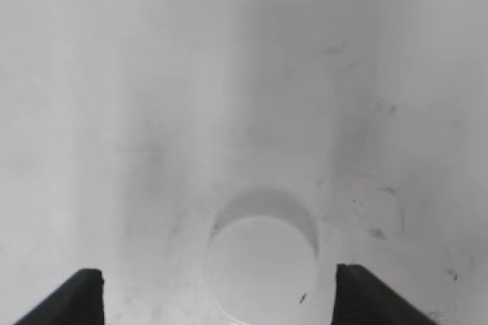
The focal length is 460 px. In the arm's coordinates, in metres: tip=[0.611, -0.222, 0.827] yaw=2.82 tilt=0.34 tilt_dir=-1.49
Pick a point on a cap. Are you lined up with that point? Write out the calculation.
Cap: at (261, 269)
Where the gripper would land: (233, 263)
Offset right in the picture: about 0.010 m
Offset up in the picture: about -0.002 m
Picture right, in the arm's axes = (cos(yaw), sin(yaw)) = (cos(2.82), sin(2.82)) = (-0.949, 0.316)
Picture up, in the arm's axes = (-sin(yaw), cos(yaw)) = (-0.316, -0.949)
Move = offset right * picture right + offset up * picture up = 0.010 * (-0.949, 0.316) + (-0.002) * (-0.316, -0.949) = (-0.009, 0.005) m
Goal = tip + move = (0.611, -0.222) + (-0.009, 0.005) = (0.602, -0.217) m
Distance to move = sqrt((-0.009)^2 + 0.005^2) = 0.010 m
Lined up (within 0.02 m)? 0.010 < 0.02, so yes
